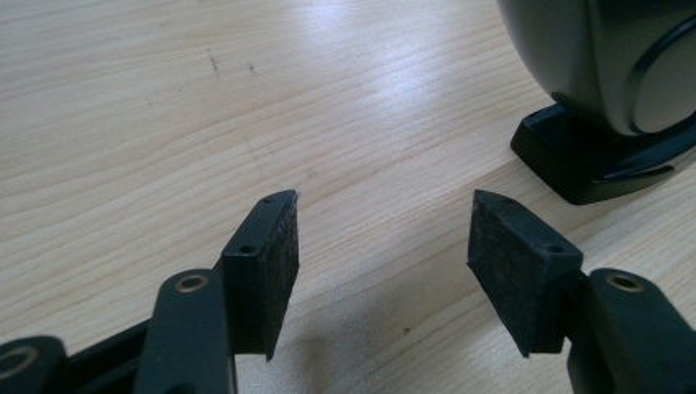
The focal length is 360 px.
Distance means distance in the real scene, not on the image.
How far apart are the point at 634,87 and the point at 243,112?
171 mm

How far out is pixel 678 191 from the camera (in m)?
0.154

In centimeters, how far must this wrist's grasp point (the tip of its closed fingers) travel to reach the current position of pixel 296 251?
2.8

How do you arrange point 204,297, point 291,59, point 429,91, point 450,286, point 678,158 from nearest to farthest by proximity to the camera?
point 204,297 → point 450,286 → point 678,158 → point 429,91 → point 291,59

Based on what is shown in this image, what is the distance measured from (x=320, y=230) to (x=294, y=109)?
0.083m

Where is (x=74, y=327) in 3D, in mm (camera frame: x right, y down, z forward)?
(-98, 47, 127)

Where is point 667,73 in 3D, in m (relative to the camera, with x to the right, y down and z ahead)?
(0.088, -0.034, 0.097)

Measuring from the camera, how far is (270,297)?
0.246 feet

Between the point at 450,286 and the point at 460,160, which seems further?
the point at 460,160

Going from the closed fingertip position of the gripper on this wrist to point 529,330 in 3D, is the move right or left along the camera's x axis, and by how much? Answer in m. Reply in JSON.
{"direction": "right", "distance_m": 0.028}

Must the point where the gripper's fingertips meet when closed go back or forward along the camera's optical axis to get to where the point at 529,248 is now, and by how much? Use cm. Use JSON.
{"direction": "back", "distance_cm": 4.0}

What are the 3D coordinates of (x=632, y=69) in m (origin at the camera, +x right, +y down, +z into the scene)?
(0.075, -0.033, 0.093)

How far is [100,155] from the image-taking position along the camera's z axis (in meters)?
0.182

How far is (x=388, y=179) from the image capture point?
16.4 centimetres

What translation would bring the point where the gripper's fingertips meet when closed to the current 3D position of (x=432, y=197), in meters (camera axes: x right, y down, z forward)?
(0.027, -0.007, 0.043)

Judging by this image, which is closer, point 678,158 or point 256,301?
point 256,301

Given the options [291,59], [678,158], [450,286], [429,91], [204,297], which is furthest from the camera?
[291,59]

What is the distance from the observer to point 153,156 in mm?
180

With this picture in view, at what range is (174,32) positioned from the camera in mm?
259

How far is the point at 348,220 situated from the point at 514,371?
7.9 centimetres

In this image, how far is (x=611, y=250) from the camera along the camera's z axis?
13.8 cm

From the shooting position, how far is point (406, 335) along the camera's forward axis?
0.121 metres

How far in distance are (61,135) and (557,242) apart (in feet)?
0.775

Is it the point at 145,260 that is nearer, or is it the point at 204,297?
the point at 204,297

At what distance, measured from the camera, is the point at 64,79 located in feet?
0.741

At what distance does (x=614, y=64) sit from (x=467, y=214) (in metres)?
0.075

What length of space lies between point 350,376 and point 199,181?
0.110 metres
